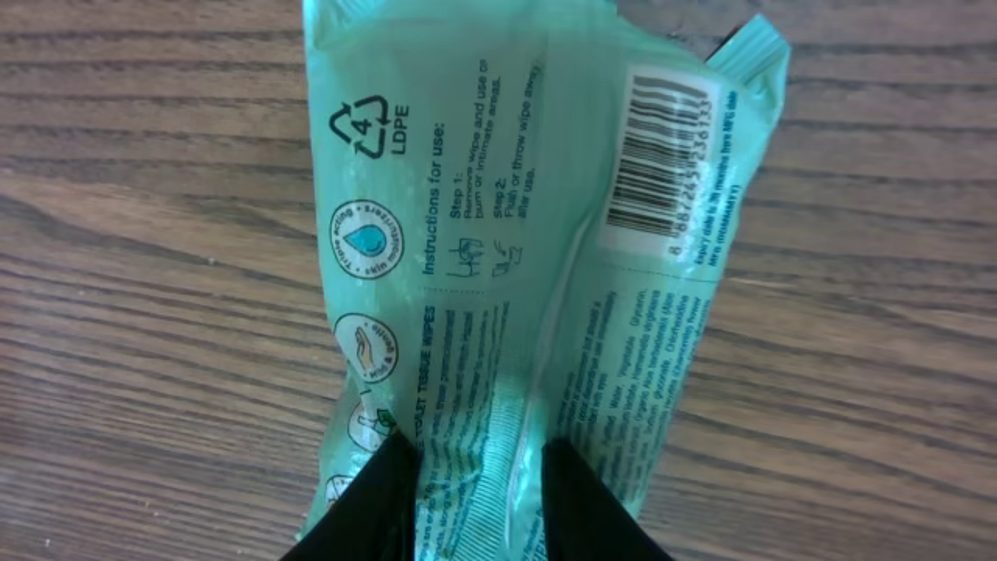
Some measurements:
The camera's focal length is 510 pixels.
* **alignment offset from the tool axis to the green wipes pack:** right by 1 centimetre, up by 6 centimetres
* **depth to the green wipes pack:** 8 centimetres
